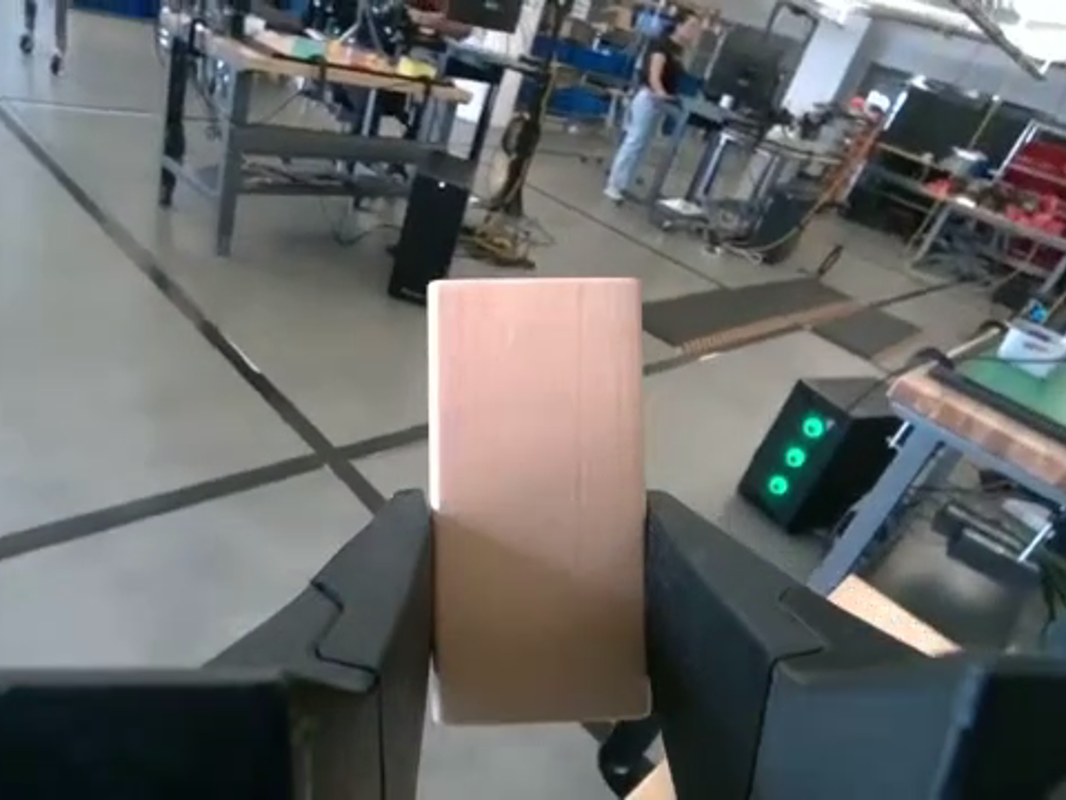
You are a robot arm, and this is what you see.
What length does the plain tan block @ (536, 341) have?
6.3 cm

For a two-finger grasp, how wide is the plain tan block @ (536, 341)?
3.0 cm

Distance of the plain tan block @ (536, 341) from the lens?
10.4 cm

